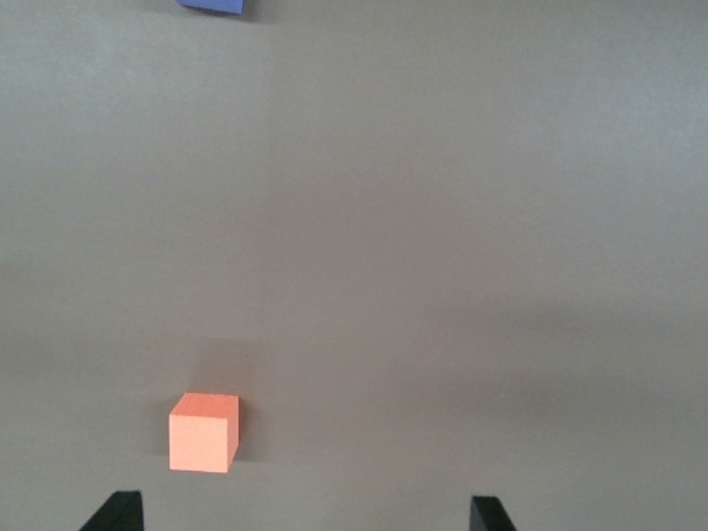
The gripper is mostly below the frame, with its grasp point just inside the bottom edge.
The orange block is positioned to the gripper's left.
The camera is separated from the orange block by 565 mm.
